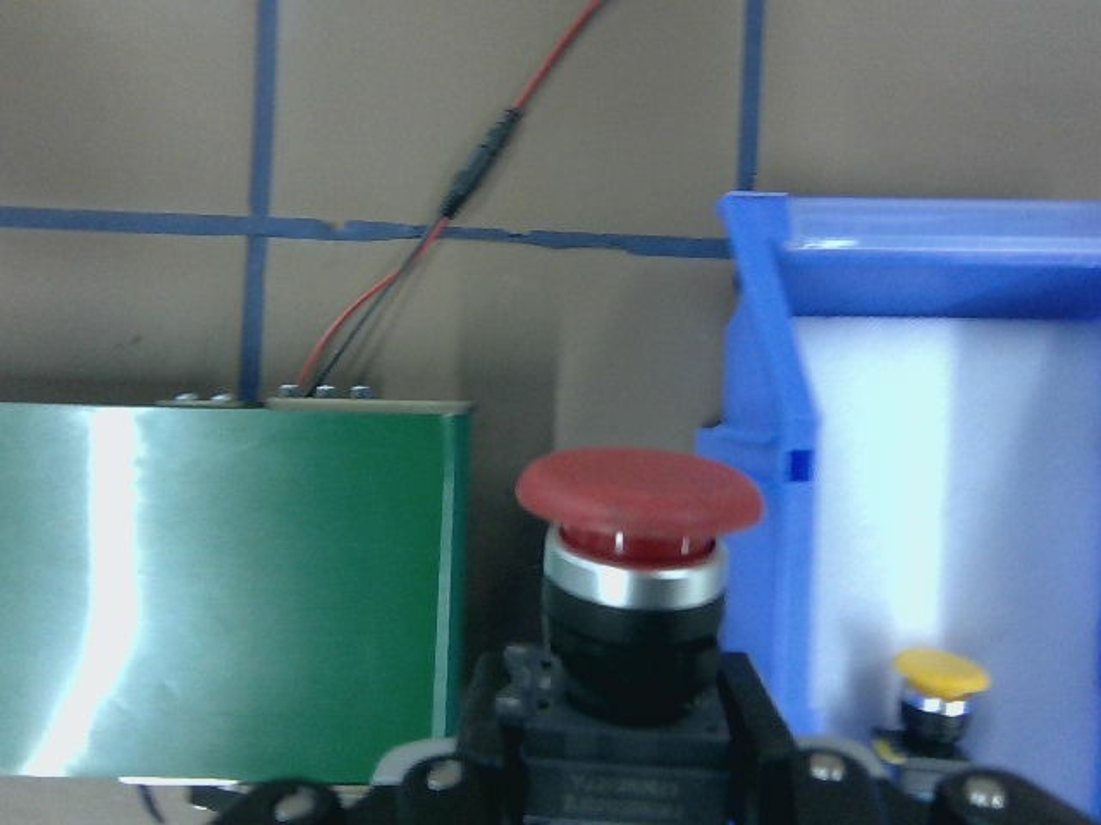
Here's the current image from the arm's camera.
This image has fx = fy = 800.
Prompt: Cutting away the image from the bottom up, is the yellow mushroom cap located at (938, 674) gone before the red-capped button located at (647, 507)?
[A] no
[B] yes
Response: [B] yes

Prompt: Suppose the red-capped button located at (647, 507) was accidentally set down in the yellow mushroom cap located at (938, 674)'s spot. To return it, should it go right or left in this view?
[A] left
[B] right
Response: [A] left

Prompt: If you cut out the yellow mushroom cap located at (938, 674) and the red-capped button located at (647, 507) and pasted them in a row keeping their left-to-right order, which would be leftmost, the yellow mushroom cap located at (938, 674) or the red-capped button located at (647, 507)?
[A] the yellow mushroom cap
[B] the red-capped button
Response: [B] the red-capped button

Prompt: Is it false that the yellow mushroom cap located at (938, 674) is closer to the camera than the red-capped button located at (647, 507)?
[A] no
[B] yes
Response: [B] yes

